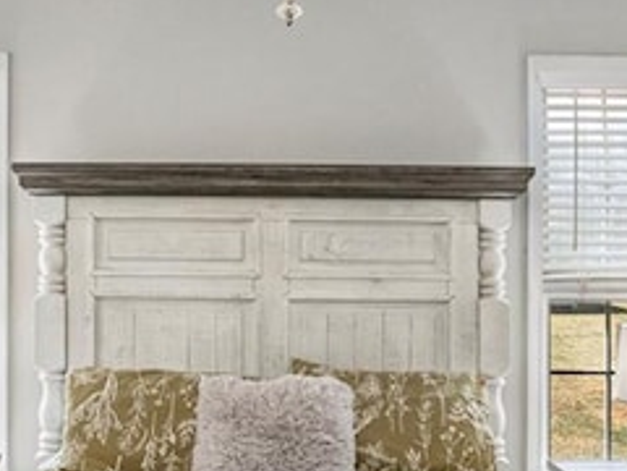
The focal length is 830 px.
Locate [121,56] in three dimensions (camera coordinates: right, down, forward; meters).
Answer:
(-0.73, -0.68, 3.18)

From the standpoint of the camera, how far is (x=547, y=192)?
321 cm

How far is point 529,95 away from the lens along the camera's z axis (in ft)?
10.5

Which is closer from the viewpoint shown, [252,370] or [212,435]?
[212,435]

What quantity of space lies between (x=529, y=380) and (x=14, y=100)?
7.33ft

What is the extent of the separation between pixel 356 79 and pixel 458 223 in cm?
68

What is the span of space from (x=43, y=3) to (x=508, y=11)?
5.82 ft

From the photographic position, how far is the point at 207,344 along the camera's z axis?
301cm

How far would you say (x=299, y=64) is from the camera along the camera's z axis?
3.20m

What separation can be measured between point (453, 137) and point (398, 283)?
0.62m

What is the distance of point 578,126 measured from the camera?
3.23m

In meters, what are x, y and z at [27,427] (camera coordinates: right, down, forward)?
(-1.10, 0.74, 3.15)

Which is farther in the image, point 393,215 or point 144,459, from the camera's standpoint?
point 393,215

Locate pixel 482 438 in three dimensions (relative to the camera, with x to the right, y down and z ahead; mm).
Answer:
(531, 643, 2640)

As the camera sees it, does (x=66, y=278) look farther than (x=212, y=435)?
Yes

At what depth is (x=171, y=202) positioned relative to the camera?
303cm

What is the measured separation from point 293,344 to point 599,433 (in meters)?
1.28

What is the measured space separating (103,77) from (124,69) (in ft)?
0.28

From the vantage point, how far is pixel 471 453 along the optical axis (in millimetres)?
2600

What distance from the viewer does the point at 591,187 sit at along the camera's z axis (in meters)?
3.23

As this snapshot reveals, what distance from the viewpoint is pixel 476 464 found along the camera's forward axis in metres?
2.59
